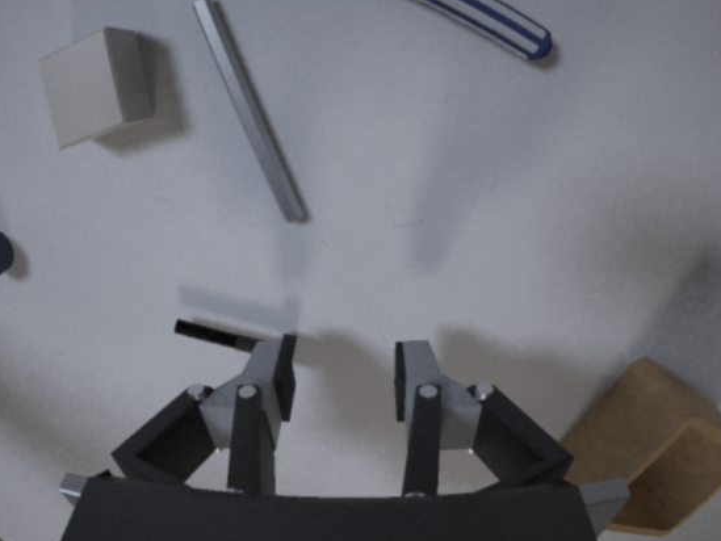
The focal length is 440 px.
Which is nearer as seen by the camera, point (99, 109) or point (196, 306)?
point (99, 109)

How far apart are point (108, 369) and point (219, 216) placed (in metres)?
0.092

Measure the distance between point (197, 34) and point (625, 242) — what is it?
16.8 cm

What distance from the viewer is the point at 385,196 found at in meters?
0.139

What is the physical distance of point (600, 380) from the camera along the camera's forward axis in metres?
0.175

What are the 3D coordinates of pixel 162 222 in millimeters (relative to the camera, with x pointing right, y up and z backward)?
(-69, 17, -140)

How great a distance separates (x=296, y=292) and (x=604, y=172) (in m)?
0.118

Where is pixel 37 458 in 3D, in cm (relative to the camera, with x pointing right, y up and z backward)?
(-19.7, -11.2, -19.5)

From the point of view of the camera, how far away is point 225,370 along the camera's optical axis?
0.166 metres

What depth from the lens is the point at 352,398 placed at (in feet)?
0.568

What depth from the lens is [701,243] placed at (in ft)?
0.483

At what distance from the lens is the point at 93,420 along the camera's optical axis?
17.9cm

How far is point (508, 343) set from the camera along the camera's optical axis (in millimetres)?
164

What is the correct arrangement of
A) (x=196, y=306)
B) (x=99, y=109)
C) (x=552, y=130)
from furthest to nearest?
(x=196, y=306) > (x=552, y=130) > (x=99, y=109)

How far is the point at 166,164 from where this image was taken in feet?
0.432

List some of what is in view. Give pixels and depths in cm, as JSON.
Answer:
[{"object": "tray", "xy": [642, 435], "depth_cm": 14.7}, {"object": "bolt", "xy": [225, 336], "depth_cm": 14.9}, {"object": "block", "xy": [95, 86], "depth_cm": 10.1}]

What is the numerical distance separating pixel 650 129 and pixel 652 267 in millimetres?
57
